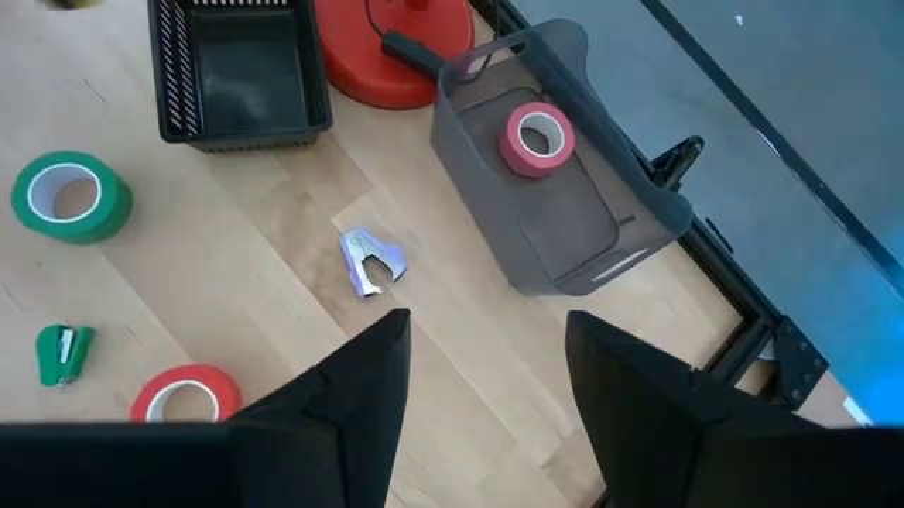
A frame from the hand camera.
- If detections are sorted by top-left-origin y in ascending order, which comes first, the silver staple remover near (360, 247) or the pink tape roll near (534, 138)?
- The pink tape roll.
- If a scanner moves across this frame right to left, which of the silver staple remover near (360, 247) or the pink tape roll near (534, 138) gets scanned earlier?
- The pink tape roll.
